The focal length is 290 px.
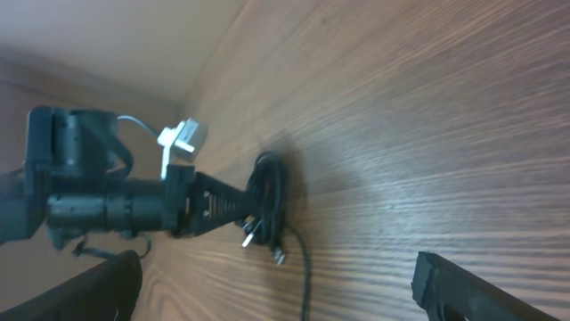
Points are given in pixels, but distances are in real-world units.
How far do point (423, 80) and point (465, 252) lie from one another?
113 mm

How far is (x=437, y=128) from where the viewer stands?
0.179m

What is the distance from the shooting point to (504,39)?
15.8 cm

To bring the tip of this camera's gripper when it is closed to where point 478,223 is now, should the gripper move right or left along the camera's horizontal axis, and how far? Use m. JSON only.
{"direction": "right", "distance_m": 0.101}

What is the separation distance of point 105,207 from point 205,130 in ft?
0.427

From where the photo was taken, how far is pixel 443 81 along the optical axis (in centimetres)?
18.3

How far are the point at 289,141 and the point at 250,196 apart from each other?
0.079m

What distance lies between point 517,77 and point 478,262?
9.7cm

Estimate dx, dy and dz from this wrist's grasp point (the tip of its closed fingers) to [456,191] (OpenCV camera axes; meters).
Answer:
(0.098, -0.017, 0.065)

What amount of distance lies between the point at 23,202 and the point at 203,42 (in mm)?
621

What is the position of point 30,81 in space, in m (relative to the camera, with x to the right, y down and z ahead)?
(-0.747, -0.232, 0.849)

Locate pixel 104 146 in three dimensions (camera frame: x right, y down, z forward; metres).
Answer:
(-0.172, -0.013, 0.278)

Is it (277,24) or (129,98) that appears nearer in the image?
(277,24)

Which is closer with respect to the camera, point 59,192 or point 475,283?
point 475,283

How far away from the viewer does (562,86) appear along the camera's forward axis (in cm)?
13.2

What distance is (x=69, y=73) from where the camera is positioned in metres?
0.892

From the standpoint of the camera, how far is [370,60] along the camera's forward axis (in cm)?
24.5

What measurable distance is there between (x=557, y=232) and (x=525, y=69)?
0.266ft

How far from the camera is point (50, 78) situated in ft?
2.869

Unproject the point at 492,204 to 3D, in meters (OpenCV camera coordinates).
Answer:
(0.105, 0.022, 0.144)

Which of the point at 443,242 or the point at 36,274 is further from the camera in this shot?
the point at 36,274

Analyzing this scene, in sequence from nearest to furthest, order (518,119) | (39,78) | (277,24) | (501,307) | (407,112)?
1. (501,307)
2. (518,119)
3. (407,112)
4. (277,24)
5. (39,78)

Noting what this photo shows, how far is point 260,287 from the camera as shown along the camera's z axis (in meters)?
0.303

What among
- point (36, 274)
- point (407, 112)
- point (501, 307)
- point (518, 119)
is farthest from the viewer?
point (36, 274)

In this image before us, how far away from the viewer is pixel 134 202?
277 mm

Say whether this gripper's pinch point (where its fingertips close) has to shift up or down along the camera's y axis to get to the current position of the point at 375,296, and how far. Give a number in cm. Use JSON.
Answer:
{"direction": "down", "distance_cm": 5.4}

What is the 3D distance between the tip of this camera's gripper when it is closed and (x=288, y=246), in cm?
19.2
